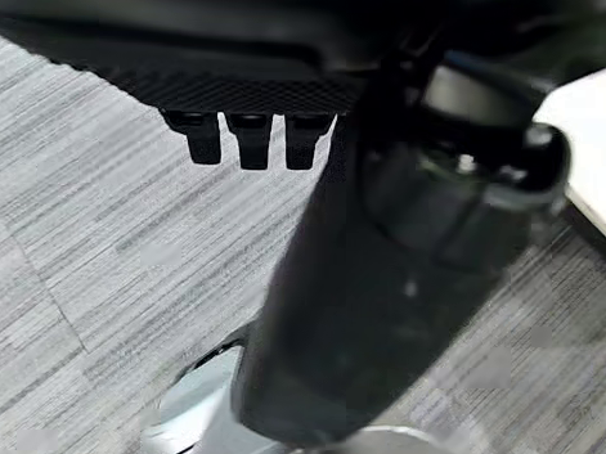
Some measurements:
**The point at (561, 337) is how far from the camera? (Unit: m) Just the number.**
0.631

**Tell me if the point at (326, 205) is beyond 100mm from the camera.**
no

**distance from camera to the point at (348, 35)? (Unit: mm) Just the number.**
55

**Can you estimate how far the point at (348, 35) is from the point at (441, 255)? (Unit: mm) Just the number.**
34

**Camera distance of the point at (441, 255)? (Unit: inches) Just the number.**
2.3

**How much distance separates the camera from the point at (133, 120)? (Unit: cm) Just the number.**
71.8

